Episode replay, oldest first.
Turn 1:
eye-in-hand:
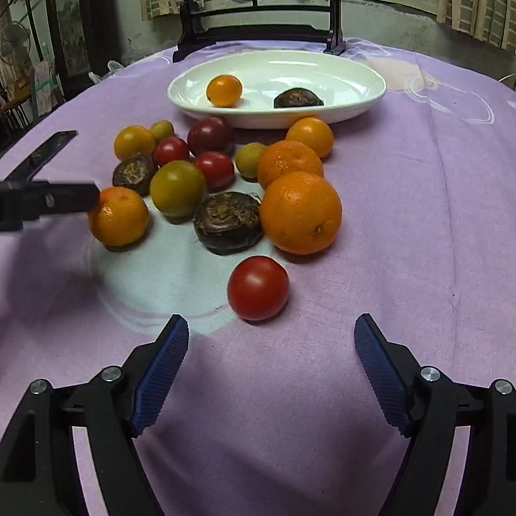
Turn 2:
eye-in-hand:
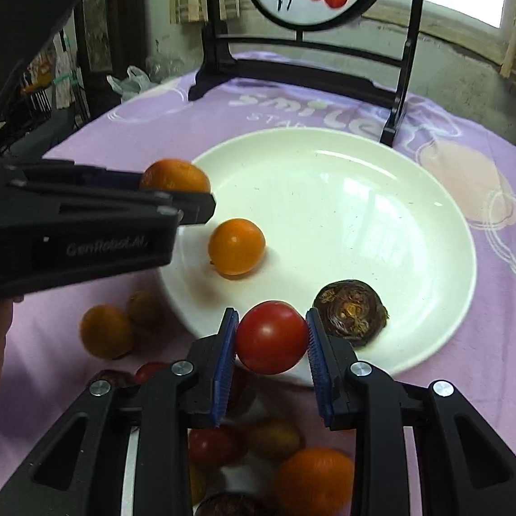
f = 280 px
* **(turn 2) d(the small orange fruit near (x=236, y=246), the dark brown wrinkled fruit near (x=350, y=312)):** 8.3 cm.
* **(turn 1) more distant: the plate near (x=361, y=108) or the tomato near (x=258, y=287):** The plate.
